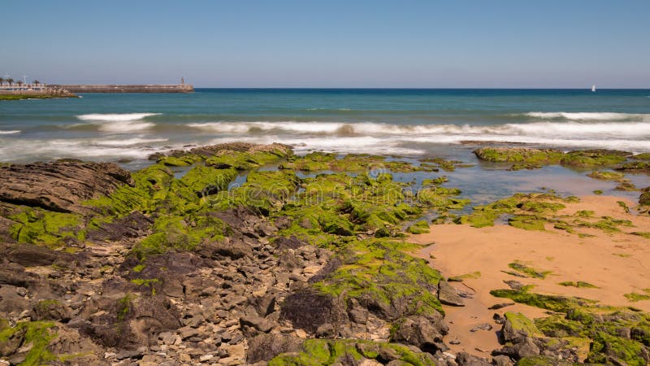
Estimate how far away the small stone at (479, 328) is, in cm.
692.6
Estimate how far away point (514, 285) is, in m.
8.46
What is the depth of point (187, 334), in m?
6.25
